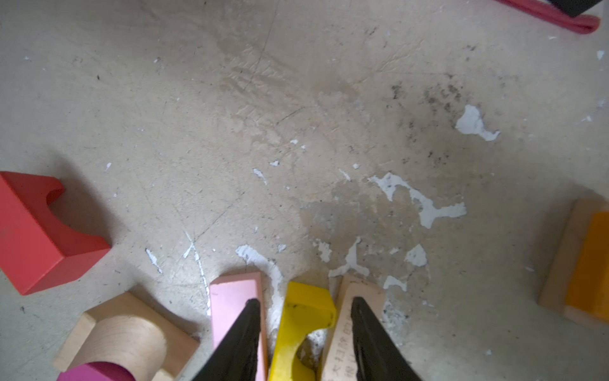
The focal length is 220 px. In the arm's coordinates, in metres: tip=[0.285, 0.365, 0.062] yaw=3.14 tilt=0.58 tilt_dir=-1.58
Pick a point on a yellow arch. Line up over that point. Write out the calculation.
Yellow arch: pixel (306, 317)
Spot straight below the gripper: (301, 282)
Error right in the picture ≈ 0.003 m
Error up in the picture ≈ -0.013 m
Picture right, in the arm's axes = (cos(yaw), sin(yaw)) = (cos(3.14), sin(3.14)) = (-1.000, 0.002)
Picture up, in the arm's axes = (-sin(yaw), cos(yaw)) = (-0.002, -1.000)
Move = error right · picture right + error up · picture up = 0.003 · (-1.000, 0.002) + (-0.013) · (-0.002, -1.000) = (-0.003, 0.013) m
Target = tip + move = (0.285, 0.365) + (-0.003, 0.013) = (0.282, 0.378) m
Length of the move = √((-0.003)² + 0.013²) = 0.013 m
Lined up before the move (within 0.02 m)? 0.013 < 0.02, so yes
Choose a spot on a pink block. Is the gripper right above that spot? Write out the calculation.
Pink block: pixel (231, 297)
Spot straight below the gripper: (301, 282)
Error right in the picture ≈ -0.042 m
Error up in the picture ≈ -0.006 m
Picture right, in the arm's axes = (cos(yaw), sin(yaw)) = (cos(3.14), sin(3.14)) = (-1.000, 0.002)
Picture up, in the arm's axes = (-sin(yaw), cos(yaw)) = (-0.002, -1.000)
Move = error right · picture right + error up · picture up = -0.042 · (-1.000, 0.002) + (-0.006) · (-0.002, -1.000) = (0.042, 0.006) m
Target = tip + move = (0.285, 0.365) + (0.042, 0.006) = (0.327, 0.371) m
Length of the move = √(0.042² + 0.006²) = 0.042 m
Lined up (within 0.02 m)? 0.042 ≥ 0.02, so no
